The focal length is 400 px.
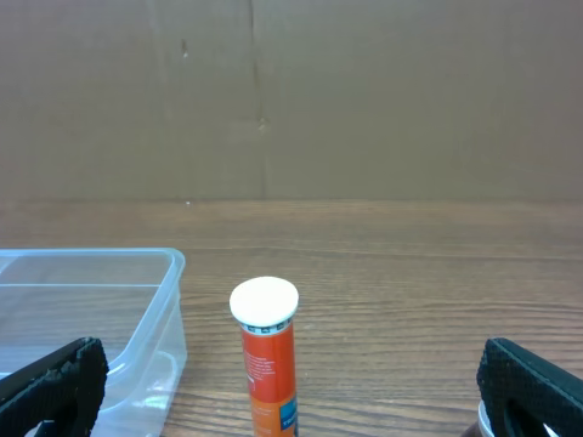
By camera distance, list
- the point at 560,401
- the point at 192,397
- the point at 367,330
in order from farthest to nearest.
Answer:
the point at 367,330, the point at 192,397, the point at 560,401

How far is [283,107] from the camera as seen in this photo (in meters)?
0.57

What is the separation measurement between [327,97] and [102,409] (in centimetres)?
47.3

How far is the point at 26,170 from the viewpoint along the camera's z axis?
2.159ft

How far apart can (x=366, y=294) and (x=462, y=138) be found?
0.30 m

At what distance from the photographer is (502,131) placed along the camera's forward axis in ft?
1.84

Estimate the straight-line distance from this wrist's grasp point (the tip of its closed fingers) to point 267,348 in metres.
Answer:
0.10

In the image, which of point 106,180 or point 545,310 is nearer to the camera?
point 545,310

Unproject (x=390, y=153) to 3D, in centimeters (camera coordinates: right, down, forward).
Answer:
(14.8, -9.7, 59.1)

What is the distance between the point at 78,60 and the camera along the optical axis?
1.860ft

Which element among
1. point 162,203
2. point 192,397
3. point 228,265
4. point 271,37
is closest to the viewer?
point 192,397

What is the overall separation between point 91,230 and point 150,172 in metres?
0.13

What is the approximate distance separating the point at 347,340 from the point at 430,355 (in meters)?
0.07

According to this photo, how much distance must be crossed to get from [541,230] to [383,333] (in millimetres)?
304

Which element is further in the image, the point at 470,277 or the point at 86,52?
the point at 86,52

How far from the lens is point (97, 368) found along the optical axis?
0.09 meters

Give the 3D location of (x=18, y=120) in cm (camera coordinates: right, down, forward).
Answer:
(-43.6, -15.6, 61.9)

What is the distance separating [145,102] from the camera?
58.8 centimetres

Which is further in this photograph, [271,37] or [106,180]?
[106,180]

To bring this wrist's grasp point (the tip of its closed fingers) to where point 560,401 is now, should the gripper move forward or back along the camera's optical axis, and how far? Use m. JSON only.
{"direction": "back", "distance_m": 0.028}

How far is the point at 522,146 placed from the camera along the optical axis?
567mm

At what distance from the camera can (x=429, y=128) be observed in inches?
22.35

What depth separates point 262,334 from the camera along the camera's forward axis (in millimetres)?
188

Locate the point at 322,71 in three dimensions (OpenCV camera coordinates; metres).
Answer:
(0.043, -0.205, 0.546)

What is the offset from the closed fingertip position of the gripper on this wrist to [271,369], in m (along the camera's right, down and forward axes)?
(-0.009, 0.043, 0.106)

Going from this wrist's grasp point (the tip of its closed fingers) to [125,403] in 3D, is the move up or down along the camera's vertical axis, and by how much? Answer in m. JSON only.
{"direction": "down", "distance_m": 0.070}

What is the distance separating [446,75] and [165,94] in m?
0.40
